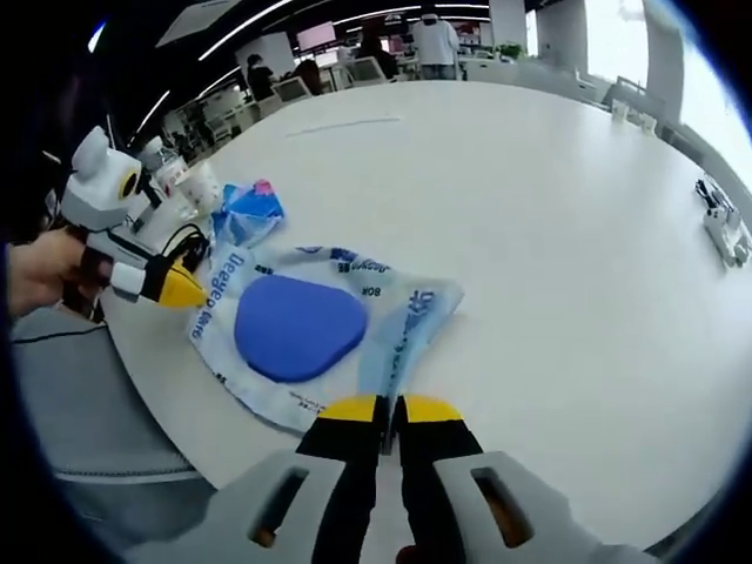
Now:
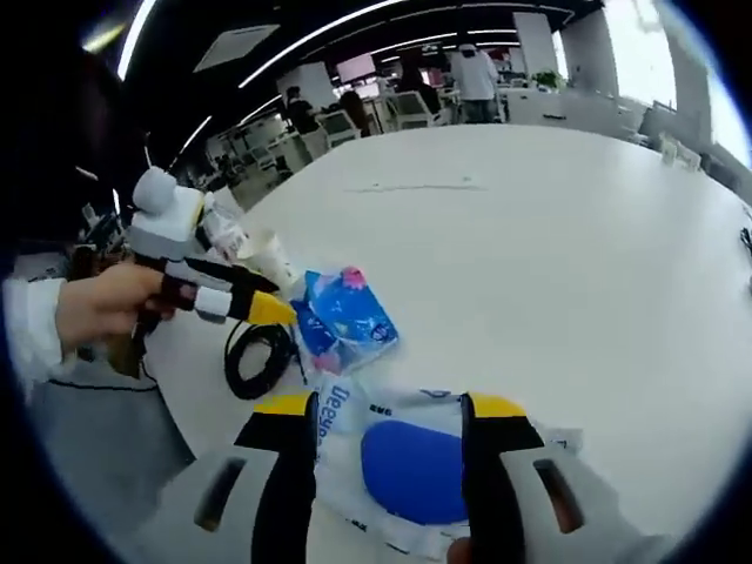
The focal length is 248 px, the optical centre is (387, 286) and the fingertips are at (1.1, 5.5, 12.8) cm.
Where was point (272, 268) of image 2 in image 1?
[200, 191]
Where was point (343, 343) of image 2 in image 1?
[244, 229]
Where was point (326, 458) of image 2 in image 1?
[216, 319]
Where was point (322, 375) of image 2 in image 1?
[224, 247]
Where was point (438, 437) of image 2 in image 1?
[312, 289]
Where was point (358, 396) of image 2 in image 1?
[249, 260]
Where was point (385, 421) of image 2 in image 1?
[264, 277]
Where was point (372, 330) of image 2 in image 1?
[267, 216]
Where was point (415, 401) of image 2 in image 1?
[292, 259]
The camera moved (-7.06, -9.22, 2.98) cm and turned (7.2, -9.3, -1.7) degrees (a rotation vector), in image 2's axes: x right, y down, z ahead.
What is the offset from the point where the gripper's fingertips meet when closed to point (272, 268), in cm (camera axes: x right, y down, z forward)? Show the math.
Match in image 1: (200, 191)
Lens distortion: too large to triangulate
Estimated depth: about 31.1 cm
Right of the camera: about -15.7 cm
Down from the camera: about -2.4 cm
From the fingertips = (right, down, depth) - fingertips = (-15.7, -2.4, 31.1) - (1.1, 5.5, 12.8) = (-16.8, -7.9, 18.3) cm
Would the fingertips close on that exact spot? no
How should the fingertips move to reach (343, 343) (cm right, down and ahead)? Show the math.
Match in image 1: (244, 229)
Lens distortion: too large to triangulate
Estimated depth: about 20.4 cm
Right of the camera: about -3.7 cm
Down from the camera: about 4.9 cm
From the fingertips = (right, down, depth) - fingertips = (-3.7, 4.9, 20.4) - (1.1, 5.5, 12.8) = (-4.8, -0.6, 7.6) cm
Would the fingertips close on that exact spot? no
